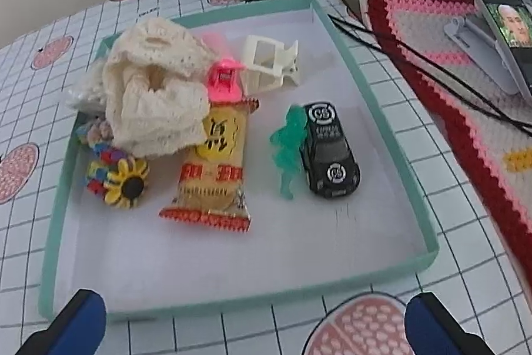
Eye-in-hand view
Question: Of the black toy car or the snack packet at (213, 167), which one would someone be wrong to call the one on the right in this photo?
Answer: the snack packet

Question: Which way should a wrist camera swing, right or left, to re-center its view from the yellow flower at (119, 178) to the black toy car?
Answer: right

Question: Would moving the pink clip a bit to the right, as the camera sees it, bring it sideways closer to the yellow flower at (119, 178)?
Answer: no

Question: To centre the cream knitted cloth at (152, 84) in view, should the wrist camera pan left or right?
Answer: left

Question: If the picture loses rows of pixels from its bottom, does the yellow flower at (119, 178) outlast the pink clip?
Answer: no

